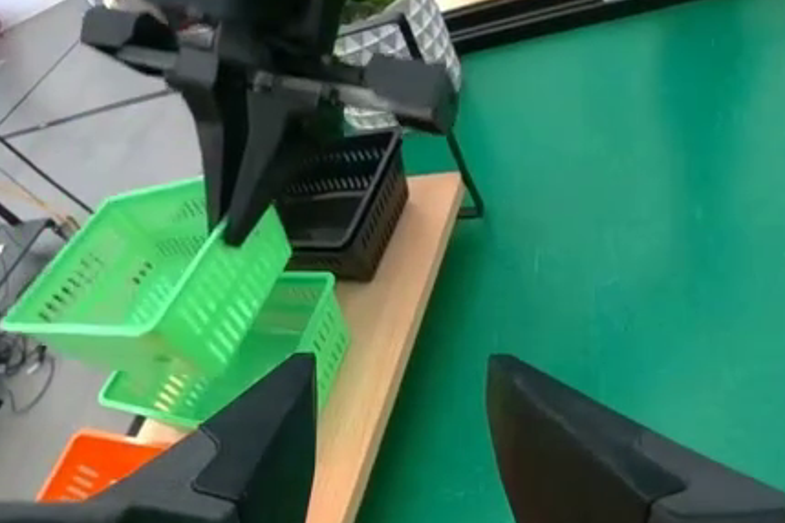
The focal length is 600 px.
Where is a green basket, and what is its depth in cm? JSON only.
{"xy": [130, 298], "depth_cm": 40.1}
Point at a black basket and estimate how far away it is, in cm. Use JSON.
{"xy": [317, 200], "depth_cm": 51.0}
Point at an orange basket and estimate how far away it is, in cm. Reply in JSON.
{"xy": [101, 456], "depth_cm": 37.8}
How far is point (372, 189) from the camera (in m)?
0.401
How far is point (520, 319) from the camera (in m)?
0.410
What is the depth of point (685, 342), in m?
0.346
